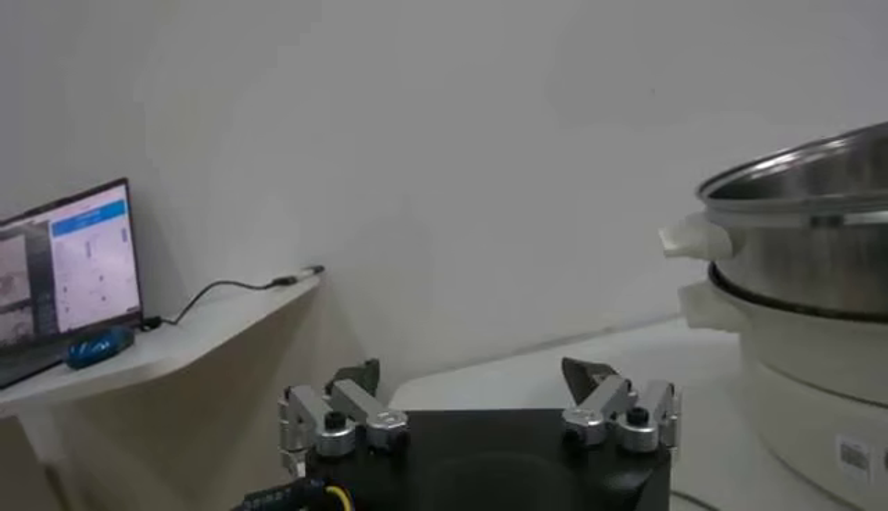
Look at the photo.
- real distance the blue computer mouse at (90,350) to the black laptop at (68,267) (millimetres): 379
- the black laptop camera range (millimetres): 782
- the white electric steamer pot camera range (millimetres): 273
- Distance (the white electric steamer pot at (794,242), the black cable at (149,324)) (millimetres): 775
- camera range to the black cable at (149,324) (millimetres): 673
